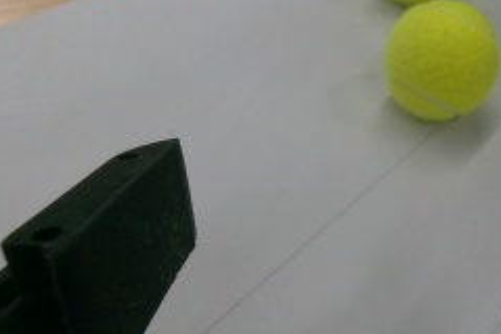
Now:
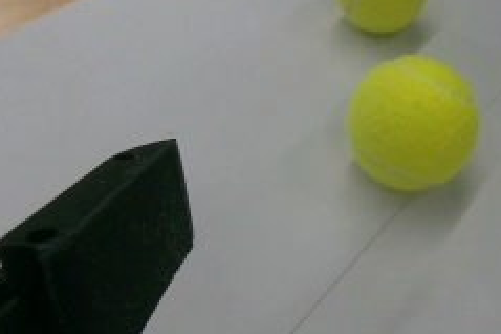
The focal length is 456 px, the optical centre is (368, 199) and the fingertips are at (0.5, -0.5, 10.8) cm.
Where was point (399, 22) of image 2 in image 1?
out of view
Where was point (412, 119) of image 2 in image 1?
[441, 44]
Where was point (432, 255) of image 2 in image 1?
[455, 173]
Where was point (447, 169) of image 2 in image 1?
[471, 95]
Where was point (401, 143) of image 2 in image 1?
[431, 66]
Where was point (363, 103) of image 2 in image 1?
[399, 35]
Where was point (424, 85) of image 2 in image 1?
[452, 17]
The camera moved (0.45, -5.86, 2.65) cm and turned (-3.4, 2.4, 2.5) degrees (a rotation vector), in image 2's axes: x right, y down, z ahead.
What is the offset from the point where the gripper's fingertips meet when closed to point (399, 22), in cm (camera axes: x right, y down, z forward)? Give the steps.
In image 1: out of view, so can't triangulate
Depth by eye ~ 31.1 cm
Right of the camera = (x - centre x) * depth / focal length = (399 - 368) * 31.1 / 456 = 2.1 cm
Down from the camera = (y - centre y) * depth / focal length = (22 - 199) * 31.1 / 456 = -12.1 cm
Offset = (right, down, depth) - fingertips = (2.1, -12.1, 31.1) - (0.5, -0.5, 10.8) = (1.6, -11.6, 20.3) cm
Between the fingers? no
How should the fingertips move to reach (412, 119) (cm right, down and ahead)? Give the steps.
In image 1: (441, 44)
Lens distortion: small
Without the rotation = (441, 44) rotated by (3.4, -2.4, -2.5) degrees = (415, 11)
Shift in y = 11 - 119 = -108 px
Pixels from centre = 11 - 199 = -188 px
Depth = (focal length * move down - pixels from centre * move ahead) / shift = (456 * (-5.86) - (-188) * 2.65) / (-108) = (-2672.16 - (-498.2)) / (-108) = -2173.96 / (-108) = 20.1 cm
Right of the camera = (x - centre x) * depth / focal length = (412 - 368) * 20.1 / 456 = 1.9 cm
Down from the camera = (y - centre y) * depth / focal length = (119 - 199) * 20.1 / 456 = -3.5 cm
Offset = (right, down, depth) - fingertips = (1.9, -3.5, 20.1) - (0.5, -0.5, 10.8) = (1.4, -3.0, 9.3) cm
Between the fingers? no
